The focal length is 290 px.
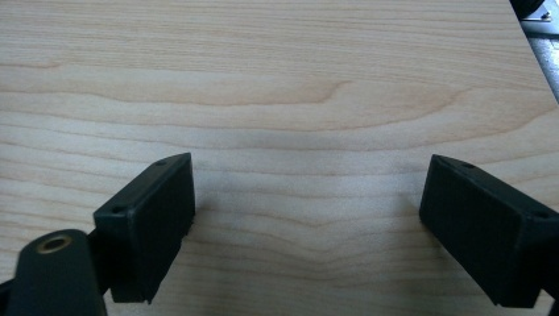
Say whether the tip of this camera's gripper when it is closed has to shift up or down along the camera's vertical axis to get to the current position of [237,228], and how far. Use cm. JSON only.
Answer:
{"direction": "down", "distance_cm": 1.8}

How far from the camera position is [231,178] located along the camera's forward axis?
0.352 feet

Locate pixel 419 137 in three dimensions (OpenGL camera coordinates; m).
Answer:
(0.057, 0.008, -0.116)

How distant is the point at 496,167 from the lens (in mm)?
110

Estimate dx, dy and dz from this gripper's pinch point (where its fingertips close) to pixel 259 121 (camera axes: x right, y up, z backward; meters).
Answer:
(-0.017, 0.021, -0.007)

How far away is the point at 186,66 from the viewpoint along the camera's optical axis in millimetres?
134

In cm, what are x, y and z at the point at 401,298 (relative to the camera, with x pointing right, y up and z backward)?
(3.8, -4.4, -8.9)

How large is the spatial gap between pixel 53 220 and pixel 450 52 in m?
0.182

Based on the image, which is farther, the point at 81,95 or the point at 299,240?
the point at 81,95

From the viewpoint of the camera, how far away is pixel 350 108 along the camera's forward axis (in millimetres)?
122

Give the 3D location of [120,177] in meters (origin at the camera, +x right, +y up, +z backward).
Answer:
(-0.060, -0.007, -0.108)

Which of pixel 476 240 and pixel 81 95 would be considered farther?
pixel 81 95

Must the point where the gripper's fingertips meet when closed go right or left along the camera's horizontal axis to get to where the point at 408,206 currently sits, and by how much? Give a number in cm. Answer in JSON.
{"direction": "right", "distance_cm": 3.8}

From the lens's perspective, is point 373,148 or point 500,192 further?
point 373,148

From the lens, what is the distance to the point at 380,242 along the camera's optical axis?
3.80 inches

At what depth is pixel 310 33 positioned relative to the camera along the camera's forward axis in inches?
5.68

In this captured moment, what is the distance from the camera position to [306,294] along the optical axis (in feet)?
0.293

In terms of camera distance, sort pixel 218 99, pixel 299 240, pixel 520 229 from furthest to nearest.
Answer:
1. pixel 218 99
2. pixel 299 240
3. pixel 520 229

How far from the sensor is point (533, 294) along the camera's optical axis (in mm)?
62

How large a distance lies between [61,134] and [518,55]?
20.9 centimetres

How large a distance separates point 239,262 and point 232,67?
0.086 meters

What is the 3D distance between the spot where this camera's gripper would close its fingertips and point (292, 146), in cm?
1.2

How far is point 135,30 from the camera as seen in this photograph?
14.6cm

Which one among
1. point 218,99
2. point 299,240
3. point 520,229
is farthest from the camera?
point 218,99

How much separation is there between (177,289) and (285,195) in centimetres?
4.6

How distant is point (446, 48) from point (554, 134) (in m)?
0.059

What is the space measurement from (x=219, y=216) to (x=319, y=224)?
35mm
